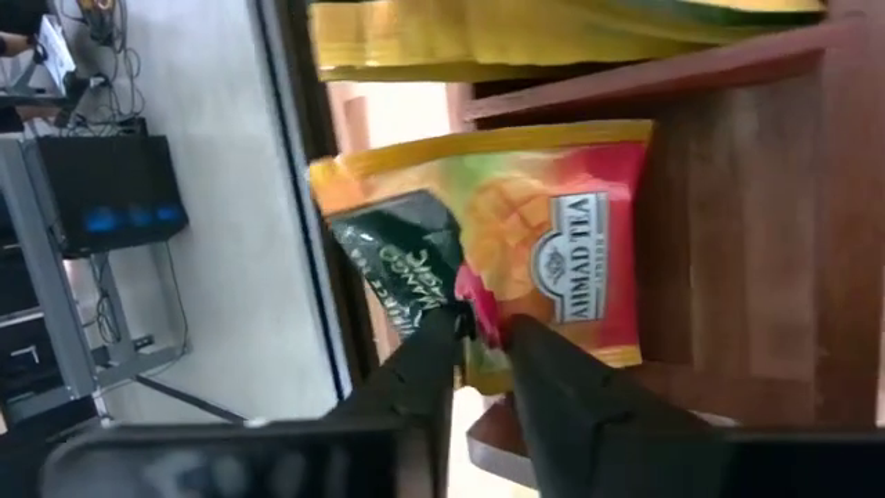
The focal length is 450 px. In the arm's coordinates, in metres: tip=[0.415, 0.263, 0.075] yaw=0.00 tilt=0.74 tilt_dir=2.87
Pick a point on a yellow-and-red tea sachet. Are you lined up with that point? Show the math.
Yellow-and-red tea sachet: at (555, 263)
Going straight down, the gripper lands at: (487, 331)
Offset right in the image ≈ 0.009 m
Offset up in the image ≈ 0.016 m
Image right, in the arm's axes = (cos(yaw), sin(yaw)) = (cos(0.00), sin(0.00)) = (1.000, 0.000)
Image up, in the arm's axes = (-sin(yaw), cos(yaw)) = (0.000, 1.000)
Move = offset right × image right + offset up × image up = 0.009 × (1.000, 0.000) + 0.016 × (0.000, 1.000) = (0.009, 0.016) m
New position = tip + move = (0.415, 0.263) + (0.009, 0.016) = (0.424, 0.279) m
Distance to move = √(0.009² + 0.016²) = 0.018 m
Lined up (within 0.02 m)? 0.018 < 0.02, so yes
